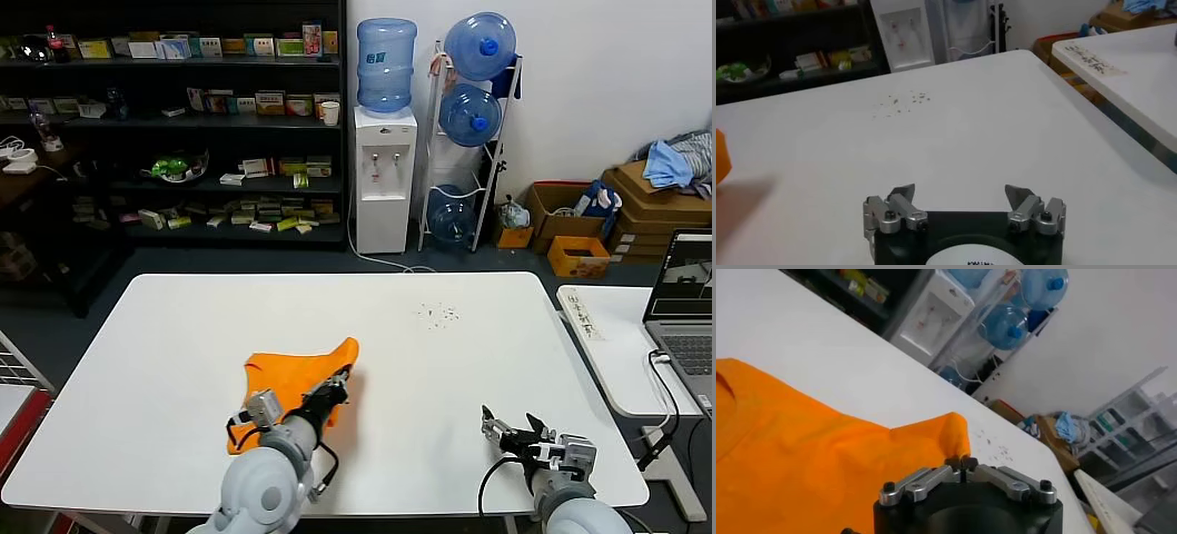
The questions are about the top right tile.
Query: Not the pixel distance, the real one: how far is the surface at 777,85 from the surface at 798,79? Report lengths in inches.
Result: 5.8 inches.
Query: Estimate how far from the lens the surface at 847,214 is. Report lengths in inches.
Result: 11.2 inches.
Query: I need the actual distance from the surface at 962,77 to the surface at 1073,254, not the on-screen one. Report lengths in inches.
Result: 15.8 inches.
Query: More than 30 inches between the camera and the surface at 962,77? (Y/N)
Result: N.
